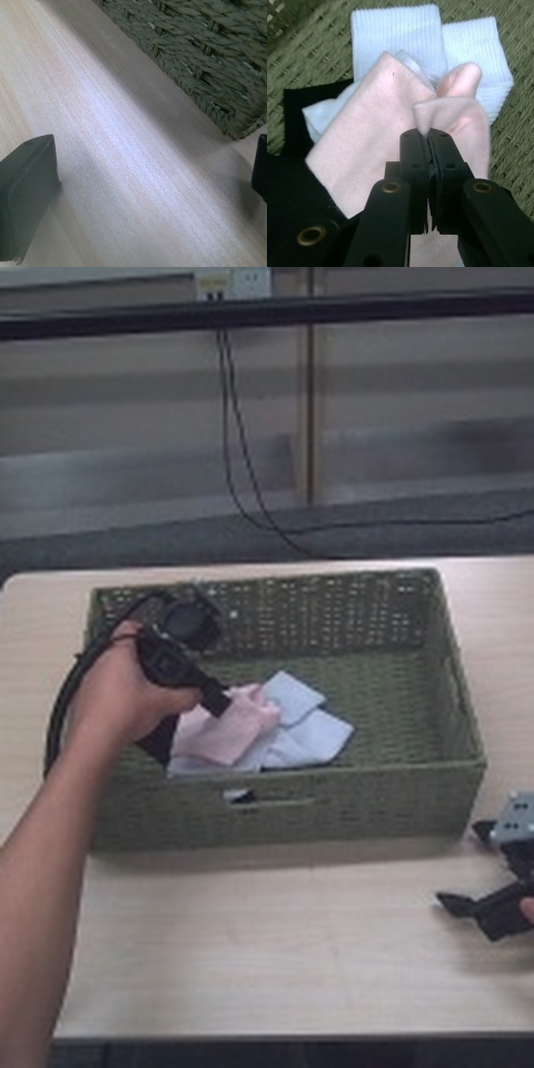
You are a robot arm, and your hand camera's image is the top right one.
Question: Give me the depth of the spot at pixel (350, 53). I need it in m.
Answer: Maybe 0.192 meters.

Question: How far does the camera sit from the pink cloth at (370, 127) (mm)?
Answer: Around 133 millimeters.

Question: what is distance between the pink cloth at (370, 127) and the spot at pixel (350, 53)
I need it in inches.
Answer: I'd say 3.4 inches.

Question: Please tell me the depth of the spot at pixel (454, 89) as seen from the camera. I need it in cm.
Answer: Approximately 13.5 centimeters.

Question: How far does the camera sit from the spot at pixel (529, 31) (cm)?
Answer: 21.0 centimeters.

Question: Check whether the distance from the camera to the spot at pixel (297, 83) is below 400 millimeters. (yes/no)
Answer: Yes.

